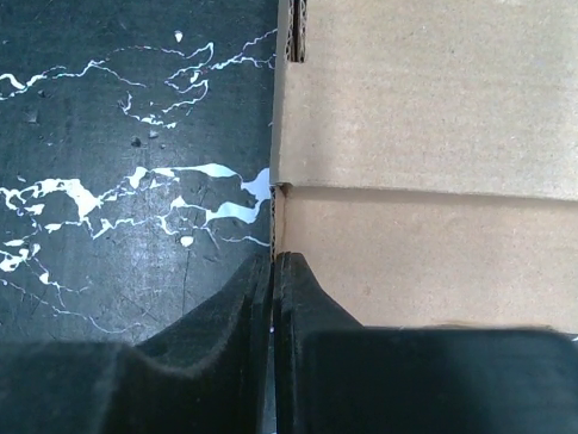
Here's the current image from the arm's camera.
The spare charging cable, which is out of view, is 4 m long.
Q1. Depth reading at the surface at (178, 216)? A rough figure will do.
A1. 167 mm.

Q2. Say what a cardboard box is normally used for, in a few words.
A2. Storing or shipping items

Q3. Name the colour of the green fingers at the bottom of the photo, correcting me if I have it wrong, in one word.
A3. Black

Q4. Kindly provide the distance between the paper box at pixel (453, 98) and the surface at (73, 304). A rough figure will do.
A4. 142 mm.

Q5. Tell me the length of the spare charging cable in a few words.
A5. 4 m

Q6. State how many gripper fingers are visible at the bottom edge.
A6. Two fingers

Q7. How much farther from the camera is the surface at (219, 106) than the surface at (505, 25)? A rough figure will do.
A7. 51 mm.

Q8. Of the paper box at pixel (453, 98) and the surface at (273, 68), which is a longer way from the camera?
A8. The surface at (273, 68).

